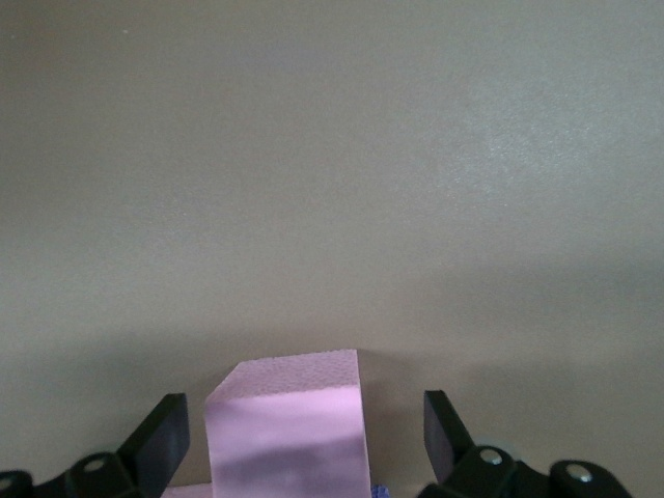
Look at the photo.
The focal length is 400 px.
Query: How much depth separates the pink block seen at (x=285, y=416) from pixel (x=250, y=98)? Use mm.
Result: ~62 mm.
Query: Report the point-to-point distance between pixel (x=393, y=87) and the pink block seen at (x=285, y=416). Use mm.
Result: ~163 mm.
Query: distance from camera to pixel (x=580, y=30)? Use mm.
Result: ~200 mm.
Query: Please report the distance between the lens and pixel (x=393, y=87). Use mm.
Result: ~205 mm.
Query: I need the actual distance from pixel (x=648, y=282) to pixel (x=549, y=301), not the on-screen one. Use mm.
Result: ~50 mm.
